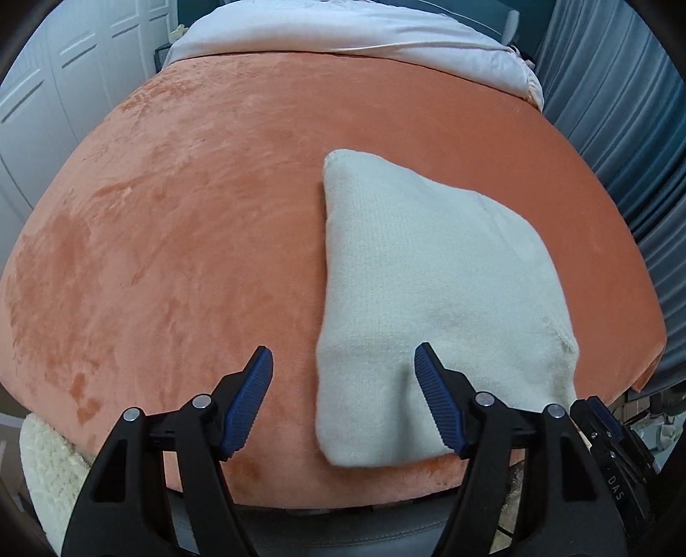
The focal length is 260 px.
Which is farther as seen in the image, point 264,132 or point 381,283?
point 264,132

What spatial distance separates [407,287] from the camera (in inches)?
6.65

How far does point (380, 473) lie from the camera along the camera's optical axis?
168 mm

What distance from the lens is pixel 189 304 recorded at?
0.201 meters

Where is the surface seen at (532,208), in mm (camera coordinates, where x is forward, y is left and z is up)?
(363, -330, 125)

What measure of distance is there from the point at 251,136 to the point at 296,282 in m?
0.258

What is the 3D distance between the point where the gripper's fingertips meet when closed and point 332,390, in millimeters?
36

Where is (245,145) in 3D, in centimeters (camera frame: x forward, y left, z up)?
(32.3, 13.9, 19.2)

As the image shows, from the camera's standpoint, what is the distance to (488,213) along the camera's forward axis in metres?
0.241

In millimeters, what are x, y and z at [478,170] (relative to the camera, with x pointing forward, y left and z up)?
(381, -231, 187)

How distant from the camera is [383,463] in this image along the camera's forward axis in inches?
4.99

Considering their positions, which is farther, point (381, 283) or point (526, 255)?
point (526, 255)

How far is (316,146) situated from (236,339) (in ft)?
0.924

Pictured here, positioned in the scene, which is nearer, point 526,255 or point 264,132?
point 526,255

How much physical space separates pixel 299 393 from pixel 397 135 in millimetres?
405

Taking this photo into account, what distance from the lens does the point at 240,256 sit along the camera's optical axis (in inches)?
9.19

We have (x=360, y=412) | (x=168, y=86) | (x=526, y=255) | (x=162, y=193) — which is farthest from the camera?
(x=168, y=86)

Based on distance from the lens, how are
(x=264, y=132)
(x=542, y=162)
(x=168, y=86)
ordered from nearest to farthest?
(x=264, y=132) → (x=168, y=86) → (x=542, y=162)

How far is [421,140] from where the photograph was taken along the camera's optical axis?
39.5cm

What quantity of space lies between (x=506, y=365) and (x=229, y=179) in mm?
338

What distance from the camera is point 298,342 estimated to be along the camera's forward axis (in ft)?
0.673

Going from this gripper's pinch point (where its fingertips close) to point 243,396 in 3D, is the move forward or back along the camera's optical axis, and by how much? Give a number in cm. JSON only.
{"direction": "back", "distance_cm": 4.8}

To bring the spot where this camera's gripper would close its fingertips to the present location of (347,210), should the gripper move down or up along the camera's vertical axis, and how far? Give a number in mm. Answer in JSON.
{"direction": "up", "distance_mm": 91}

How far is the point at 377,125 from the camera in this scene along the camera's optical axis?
15.63 inches

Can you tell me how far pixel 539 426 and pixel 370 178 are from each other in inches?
8.76

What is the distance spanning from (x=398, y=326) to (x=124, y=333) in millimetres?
234

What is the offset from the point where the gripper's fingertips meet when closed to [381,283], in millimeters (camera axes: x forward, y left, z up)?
(39, -25, 33)
